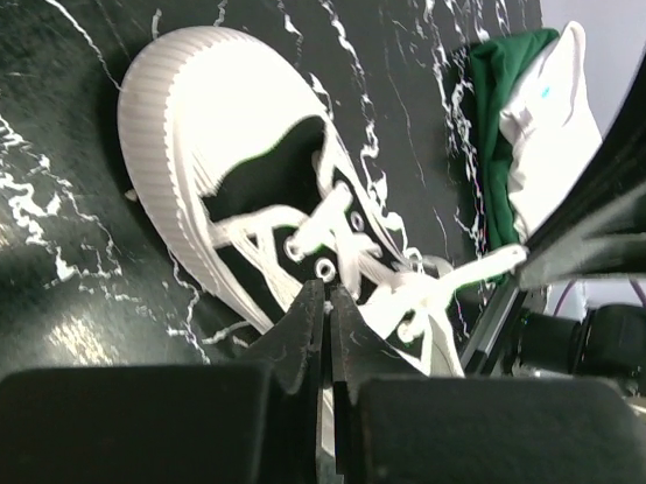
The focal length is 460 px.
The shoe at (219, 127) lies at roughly 16 centimetres from the camera.
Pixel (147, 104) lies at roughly 15 centimetres from the camera.
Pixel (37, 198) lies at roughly 16 centimetres from the camera.
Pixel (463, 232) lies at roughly 41 centimetres from the camera.
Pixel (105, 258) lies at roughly 18 centimetres from the camera.
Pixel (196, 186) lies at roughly 16 centimetres from the camera.
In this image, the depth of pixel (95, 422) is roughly 3 centimetres.
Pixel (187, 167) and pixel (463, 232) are 31 centimetres apart.
